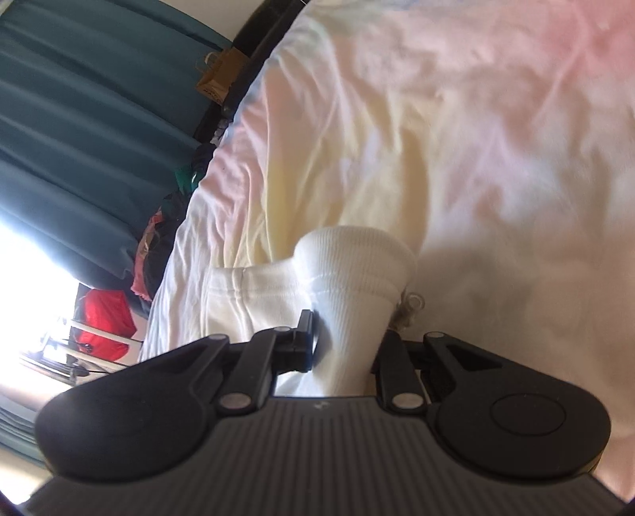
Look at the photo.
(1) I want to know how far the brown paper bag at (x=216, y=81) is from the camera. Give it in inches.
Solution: 46.5 in
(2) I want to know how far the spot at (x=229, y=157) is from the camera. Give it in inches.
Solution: 17.9 in
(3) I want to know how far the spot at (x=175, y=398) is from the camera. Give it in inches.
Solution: 2.1 in
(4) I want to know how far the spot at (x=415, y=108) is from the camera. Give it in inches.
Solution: 7.8 in
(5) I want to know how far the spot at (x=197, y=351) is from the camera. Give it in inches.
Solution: 3.1 in
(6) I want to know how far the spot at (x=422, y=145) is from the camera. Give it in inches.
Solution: 7.2 in
